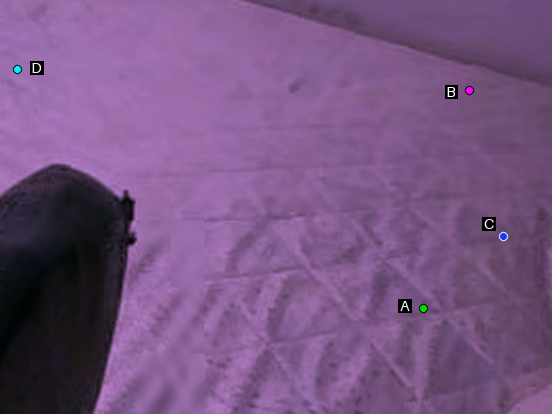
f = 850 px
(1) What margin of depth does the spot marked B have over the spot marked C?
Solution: 35.3 centimeters
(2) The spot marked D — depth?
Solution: 111.6 centimeters
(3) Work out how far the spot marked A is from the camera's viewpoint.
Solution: 81.9 centimeters
